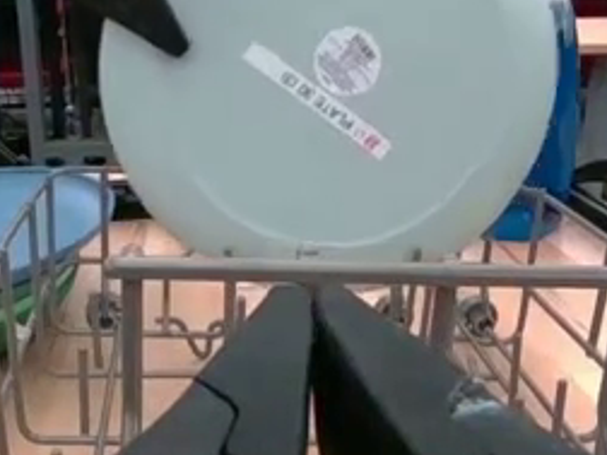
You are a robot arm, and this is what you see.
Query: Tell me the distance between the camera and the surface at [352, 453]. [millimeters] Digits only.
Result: 85
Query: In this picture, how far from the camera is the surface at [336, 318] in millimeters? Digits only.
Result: 93
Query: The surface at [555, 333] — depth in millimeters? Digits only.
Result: 545
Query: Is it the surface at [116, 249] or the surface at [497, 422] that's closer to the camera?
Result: surface at [497, 422]
